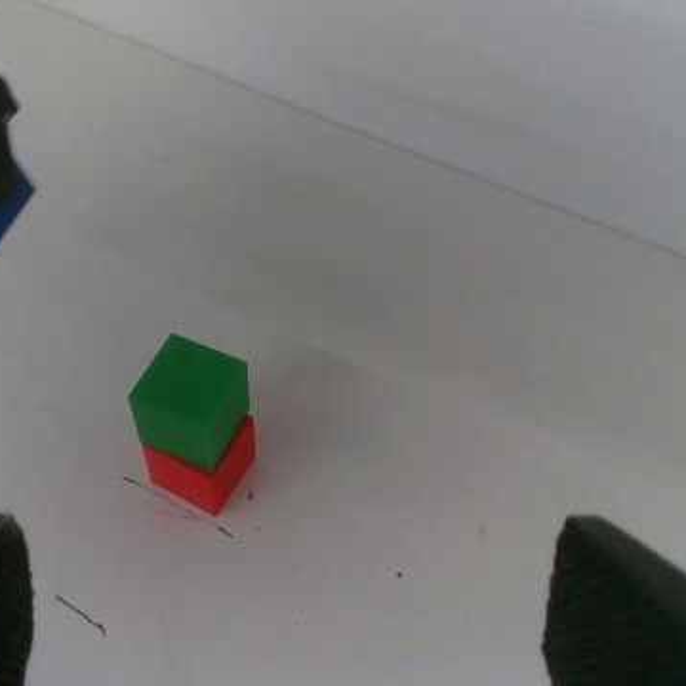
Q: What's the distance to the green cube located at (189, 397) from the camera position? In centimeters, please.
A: 47.0 centimeters.
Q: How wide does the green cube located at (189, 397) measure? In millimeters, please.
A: My estimate is 62 millimeters.
